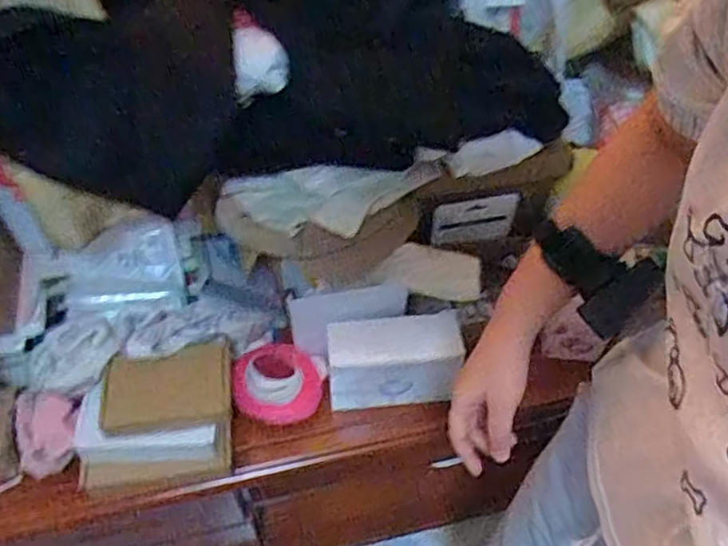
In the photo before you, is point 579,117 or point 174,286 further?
point 579,117

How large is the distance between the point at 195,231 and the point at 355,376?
27.1 centimetres

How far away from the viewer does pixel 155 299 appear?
0.765 meters

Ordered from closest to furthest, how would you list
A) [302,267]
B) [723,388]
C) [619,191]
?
[723,388] < [619,191] < [302,267]

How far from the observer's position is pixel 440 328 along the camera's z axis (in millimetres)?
756

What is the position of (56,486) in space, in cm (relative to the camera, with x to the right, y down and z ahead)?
(-35.4, 24.6, 73.2)

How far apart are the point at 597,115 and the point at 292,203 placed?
467 millimetres

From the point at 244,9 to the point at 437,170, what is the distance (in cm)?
26.5

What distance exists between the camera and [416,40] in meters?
0.740

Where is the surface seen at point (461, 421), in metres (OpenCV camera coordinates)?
(0.085, 0.130, 0.554)

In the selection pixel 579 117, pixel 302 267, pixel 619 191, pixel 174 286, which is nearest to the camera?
pixel 619 191

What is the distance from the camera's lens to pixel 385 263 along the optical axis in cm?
73.1

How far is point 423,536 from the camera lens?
1.190 m

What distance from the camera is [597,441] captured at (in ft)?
1.723

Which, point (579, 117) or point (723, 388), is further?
point (579, 117)

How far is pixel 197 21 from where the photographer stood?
24.14 inches

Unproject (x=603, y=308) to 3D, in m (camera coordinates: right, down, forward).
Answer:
(0.191, 0.028, 0.507)

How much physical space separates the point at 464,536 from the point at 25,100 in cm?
101.5

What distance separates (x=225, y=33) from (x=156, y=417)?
0.403 metres

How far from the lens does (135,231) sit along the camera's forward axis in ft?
2.430

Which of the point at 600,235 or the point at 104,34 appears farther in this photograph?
the point at 104,34

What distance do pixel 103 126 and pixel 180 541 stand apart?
2.093ft

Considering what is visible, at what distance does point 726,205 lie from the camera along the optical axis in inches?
10.43
